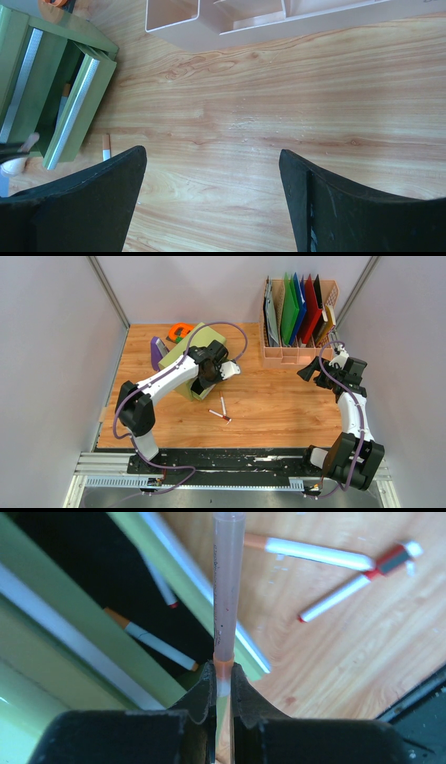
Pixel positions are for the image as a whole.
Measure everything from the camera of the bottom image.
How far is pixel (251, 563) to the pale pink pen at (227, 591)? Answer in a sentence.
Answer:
In the real scene, pixel (251, 563) and the pale pink pen at (227, 591) are separated by 13.7 centimetres, point to point.
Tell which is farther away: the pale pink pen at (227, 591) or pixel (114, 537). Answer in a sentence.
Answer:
Checking the pale pink pen at (227, 591) against pixel (114, 537), the farther from the camera turns out to be pixel (114, 537).
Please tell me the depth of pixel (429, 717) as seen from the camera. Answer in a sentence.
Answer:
From the lens, pixel (429, 717) is about 29.1 centimetres away.
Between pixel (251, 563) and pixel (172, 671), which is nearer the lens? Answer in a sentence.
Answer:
Out of pixel (172, 671) and pixel (251, 563), closest to the camera is pixel (251, 563).
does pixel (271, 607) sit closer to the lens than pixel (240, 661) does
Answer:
No.
